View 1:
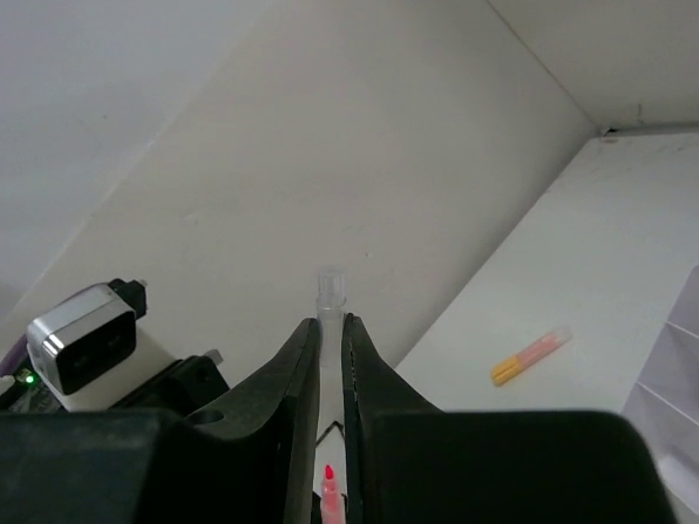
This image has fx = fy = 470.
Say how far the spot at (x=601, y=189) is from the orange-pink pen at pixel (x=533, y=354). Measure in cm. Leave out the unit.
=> 30.1
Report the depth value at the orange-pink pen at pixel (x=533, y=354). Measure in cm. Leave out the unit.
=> 59.2
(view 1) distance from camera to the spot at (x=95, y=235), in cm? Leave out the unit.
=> 70.4
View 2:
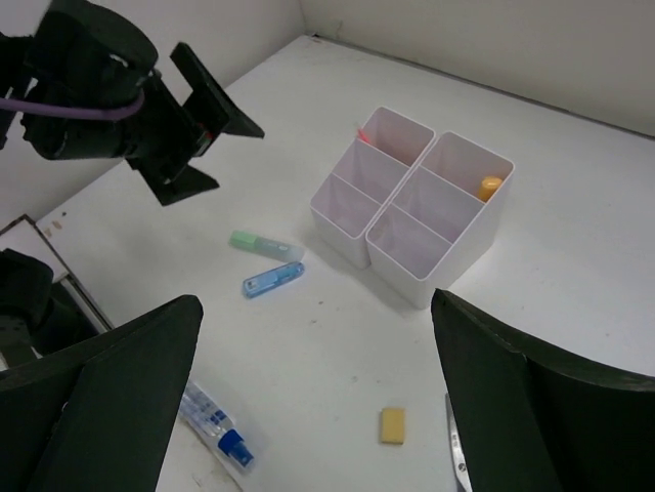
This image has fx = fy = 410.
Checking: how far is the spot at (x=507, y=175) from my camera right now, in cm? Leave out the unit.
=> 43.1
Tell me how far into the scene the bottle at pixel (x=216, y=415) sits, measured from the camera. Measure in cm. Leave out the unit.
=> 44.5
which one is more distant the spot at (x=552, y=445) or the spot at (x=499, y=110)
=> spot at (x=499, y=110)
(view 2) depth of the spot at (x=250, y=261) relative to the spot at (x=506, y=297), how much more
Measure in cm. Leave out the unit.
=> 10.1
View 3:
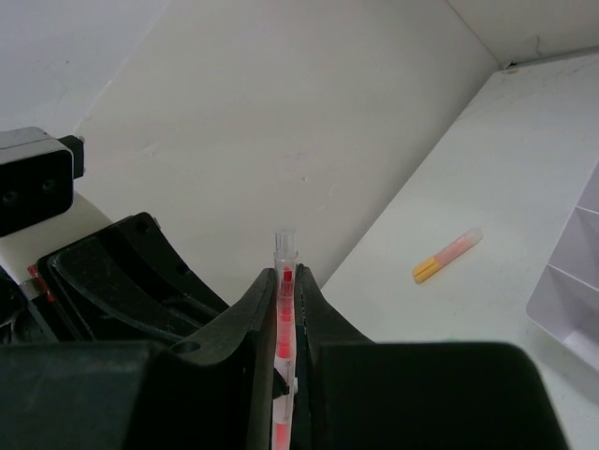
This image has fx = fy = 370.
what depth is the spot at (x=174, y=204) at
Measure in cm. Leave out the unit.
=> 70.1
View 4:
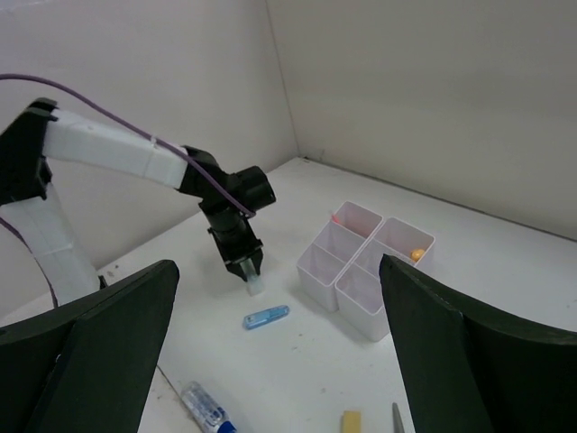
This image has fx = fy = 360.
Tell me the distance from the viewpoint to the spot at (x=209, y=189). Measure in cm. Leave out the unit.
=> 54.8
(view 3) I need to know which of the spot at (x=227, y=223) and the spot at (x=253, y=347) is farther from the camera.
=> spot at (x=227, y=223)
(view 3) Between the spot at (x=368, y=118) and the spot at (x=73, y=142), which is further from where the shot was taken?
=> spot at (x=368, y=118)
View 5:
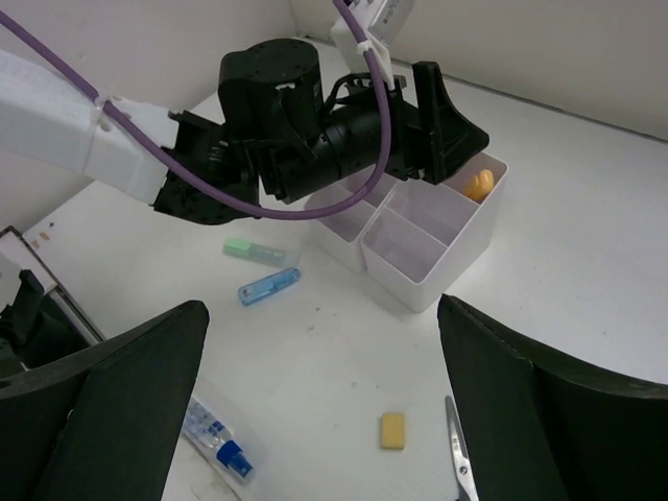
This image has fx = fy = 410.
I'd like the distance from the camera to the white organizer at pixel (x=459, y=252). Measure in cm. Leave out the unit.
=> 45.6
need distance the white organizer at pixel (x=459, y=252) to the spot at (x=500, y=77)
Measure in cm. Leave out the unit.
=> 41.1
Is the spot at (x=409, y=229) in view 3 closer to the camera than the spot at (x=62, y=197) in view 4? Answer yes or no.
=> Yes
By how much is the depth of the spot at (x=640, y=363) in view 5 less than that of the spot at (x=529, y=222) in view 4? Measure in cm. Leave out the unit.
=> 32.2
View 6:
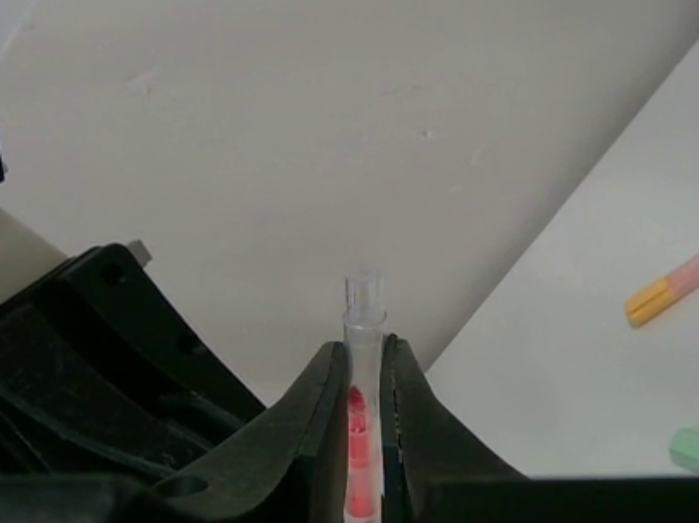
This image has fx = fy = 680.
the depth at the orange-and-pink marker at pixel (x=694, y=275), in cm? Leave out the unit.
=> 51.9
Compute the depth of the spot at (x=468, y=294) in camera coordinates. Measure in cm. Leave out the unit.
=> 80.5
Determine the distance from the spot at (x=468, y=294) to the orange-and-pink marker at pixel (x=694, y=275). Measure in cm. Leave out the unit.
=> 31.6
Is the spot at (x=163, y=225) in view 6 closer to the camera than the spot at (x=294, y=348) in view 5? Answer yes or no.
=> No
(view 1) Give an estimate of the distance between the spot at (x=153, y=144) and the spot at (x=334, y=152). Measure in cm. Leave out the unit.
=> 27.6
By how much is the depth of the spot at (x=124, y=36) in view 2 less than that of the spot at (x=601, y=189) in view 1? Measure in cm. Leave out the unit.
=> 42.3
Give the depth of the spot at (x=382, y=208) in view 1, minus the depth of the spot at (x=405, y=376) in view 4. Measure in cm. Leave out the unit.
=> 68.2
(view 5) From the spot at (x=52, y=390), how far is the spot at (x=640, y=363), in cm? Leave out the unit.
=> 50.8
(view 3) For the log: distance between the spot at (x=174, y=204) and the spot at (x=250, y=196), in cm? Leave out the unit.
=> 14.5
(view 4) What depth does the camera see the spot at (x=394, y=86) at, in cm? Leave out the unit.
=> 82.3
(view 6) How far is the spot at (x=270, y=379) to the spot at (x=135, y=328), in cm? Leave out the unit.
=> 60.2
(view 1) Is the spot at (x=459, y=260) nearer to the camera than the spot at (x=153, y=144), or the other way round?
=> spot at (x=153, y=144)
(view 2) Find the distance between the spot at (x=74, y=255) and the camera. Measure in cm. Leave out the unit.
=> 65.1
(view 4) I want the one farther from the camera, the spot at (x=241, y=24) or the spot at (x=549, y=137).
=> spot at (x=241, y=24)
